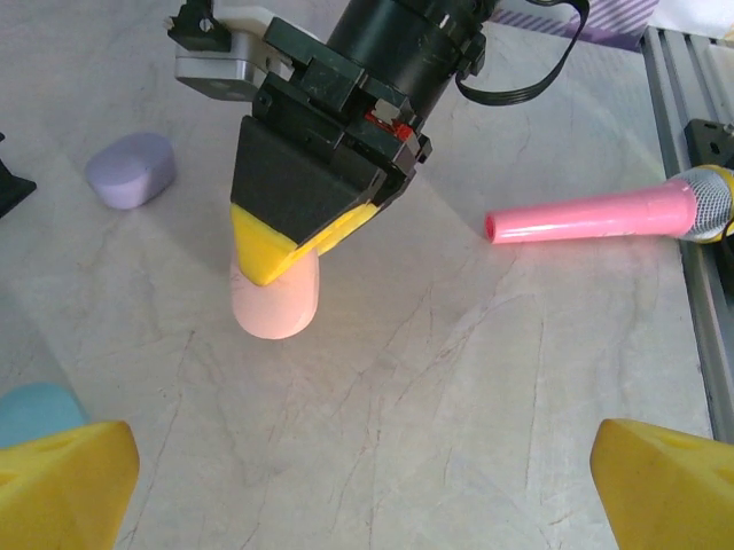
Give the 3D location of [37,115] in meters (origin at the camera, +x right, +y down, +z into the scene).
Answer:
(-0.256, -0.128, 0.353)

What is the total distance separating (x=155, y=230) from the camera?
28.9cm

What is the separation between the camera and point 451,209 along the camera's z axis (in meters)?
0.32

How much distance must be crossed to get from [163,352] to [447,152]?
0.25 metres

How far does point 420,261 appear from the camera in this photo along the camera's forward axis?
289mm

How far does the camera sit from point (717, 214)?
28.3 cm

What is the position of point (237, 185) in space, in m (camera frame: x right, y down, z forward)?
(-0.051, -0.038, 0.187)

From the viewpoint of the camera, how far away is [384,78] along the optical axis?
0.18 m

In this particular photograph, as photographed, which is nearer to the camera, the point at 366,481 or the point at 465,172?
the point at 366,481

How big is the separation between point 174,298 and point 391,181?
14.1cm

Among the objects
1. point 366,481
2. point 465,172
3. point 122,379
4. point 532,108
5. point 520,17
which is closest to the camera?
point 366,481

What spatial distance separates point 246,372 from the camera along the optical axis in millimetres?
235

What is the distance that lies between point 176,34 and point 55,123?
0.21m

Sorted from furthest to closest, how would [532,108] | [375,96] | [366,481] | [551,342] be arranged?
[532,108], [551,342], [366,481], [375,96]

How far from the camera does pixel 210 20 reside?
0.651 feet

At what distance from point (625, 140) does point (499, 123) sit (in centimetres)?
11.2

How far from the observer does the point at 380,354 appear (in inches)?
9.73

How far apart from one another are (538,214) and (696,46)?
41.9 centimetres

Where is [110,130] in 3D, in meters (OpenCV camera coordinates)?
(-0.195, -0.114, 0.348)

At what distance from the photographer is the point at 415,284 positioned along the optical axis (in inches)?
10.92

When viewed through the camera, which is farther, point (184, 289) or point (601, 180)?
point (601, 180)

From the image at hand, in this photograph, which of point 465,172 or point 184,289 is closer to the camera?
point 184,289

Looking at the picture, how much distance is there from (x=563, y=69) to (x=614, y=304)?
0.30 m
